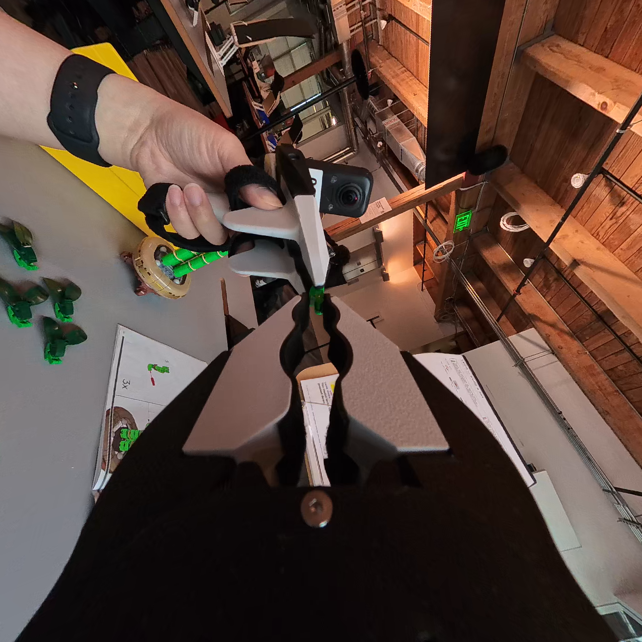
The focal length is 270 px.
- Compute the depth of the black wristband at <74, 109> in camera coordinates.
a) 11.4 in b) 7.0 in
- b
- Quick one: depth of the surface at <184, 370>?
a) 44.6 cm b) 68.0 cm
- a
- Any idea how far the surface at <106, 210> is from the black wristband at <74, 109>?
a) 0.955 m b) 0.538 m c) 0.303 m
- c
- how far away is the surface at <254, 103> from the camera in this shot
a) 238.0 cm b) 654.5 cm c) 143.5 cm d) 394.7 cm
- d
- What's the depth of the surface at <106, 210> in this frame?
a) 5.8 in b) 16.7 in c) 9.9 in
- b
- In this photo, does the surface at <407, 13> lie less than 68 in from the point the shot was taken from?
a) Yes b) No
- b
